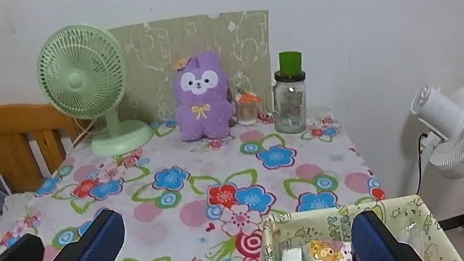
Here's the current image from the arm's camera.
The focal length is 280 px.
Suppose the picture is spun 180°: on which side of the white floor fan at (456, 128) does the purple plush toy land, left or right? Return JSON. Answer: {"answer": "right"}
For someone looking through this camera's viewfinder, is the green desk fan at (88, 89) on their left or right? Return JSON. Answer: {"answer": "left"}
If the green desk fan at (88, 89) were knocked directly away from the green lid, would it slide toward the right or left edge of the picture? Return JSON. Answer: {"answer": "left"}
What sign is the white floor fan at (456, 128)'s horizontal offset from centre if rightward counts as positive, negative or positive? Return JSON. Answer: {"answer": "positive"}
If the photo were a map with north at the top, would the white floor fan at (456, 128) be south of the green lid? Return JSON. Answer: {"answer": "yes"}
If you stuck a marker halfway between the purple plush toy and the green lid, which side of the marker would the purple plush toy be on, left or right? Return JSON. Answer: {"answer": "left"}
